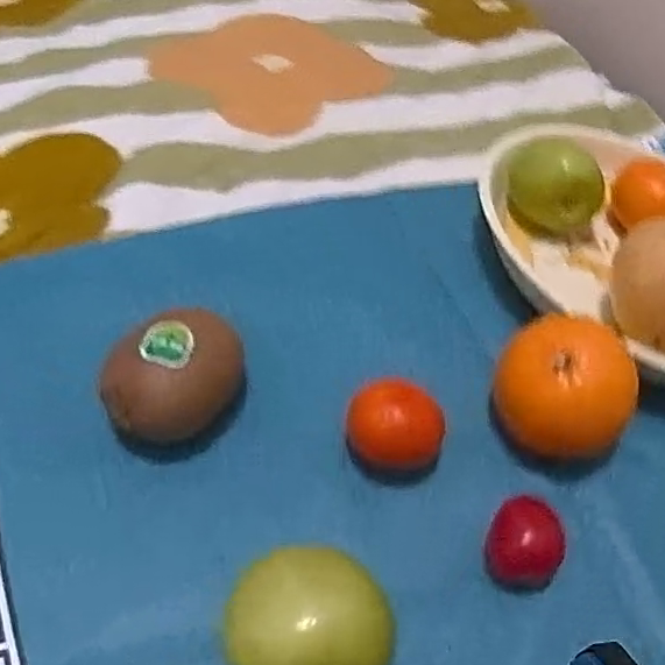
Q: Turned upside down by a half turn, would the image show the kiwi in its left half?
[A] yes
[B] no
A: [B]
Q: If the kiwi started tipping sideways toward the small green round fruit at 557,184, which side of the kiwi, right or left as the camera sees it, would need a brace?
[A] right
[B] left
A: [A]
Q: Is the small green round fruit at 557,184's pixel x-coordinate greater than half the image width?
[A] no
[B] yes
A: [B]
